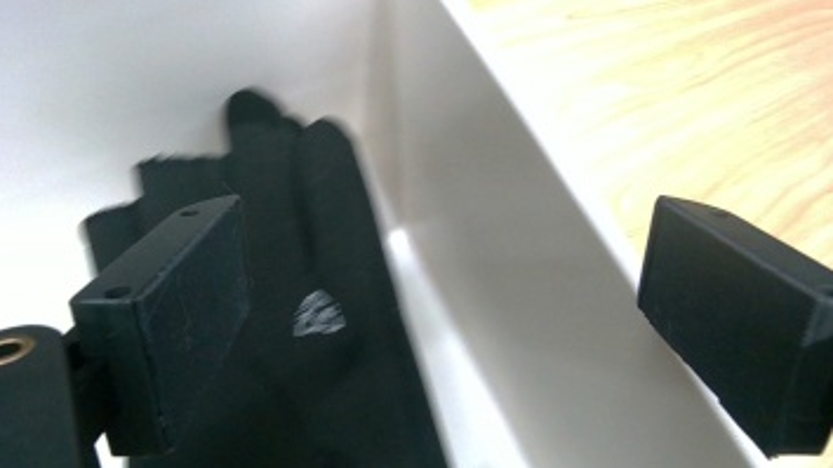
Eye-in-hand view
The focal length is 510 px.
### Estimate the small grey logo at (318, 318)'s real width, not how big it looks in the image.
About 1.8 cm, judging by the image.

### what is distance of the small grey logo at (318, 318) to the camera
I'd say 20.4 cm.

